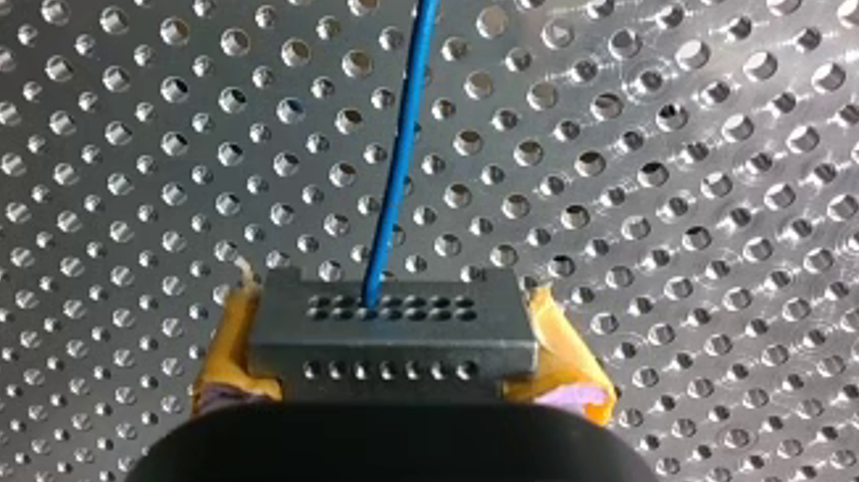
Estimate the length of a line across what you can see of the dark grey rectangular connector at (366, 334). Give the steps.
Real size ≈ 4.0 cm
Endpoints: (251, 334), (533, 334)
Apparent size = 533 − 251 = 282 px
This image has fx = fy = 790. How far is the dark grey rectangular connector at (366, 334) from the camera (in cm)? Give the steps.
Distance from the camera = focal length × real size / apparent size = 790 × 4.0 / 282 = 11.2 cm
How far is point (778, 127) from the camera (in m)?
0.245
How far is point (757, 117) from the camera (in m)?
0.245
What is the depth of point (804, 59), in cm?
23.5
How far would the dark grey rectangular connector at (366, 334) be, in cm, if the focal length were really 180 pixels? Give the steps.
Distance from the camera = focal length × real size / apparent size = 180 × 4.0 / 282 = 2.6 cm
